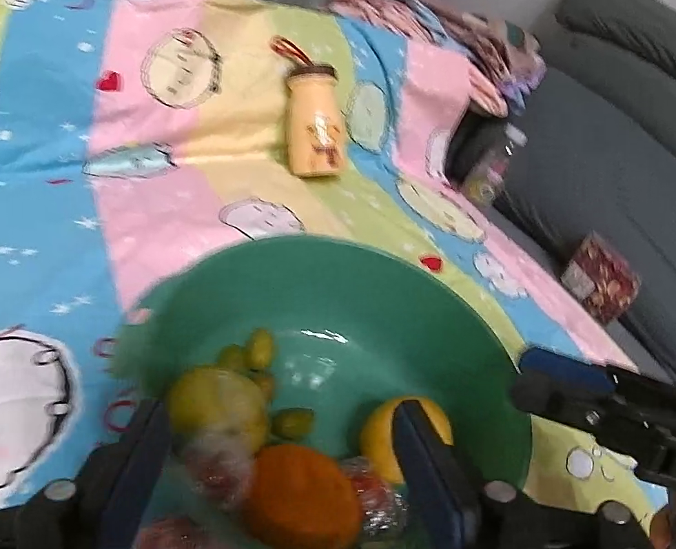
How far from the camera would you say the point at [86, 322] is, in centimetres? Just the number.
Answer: 24.6
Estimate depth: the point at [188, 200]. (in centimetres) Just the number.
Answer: 39.1
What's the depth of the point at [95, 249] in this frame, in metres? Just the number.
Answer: 0.296
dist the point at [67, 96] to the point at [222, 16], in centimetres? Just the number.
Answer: 20.2
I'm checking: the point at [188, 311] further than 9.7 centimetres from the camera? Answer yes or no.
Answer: Yes.
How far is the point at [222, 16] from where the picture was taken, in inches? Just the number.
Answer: 16.6
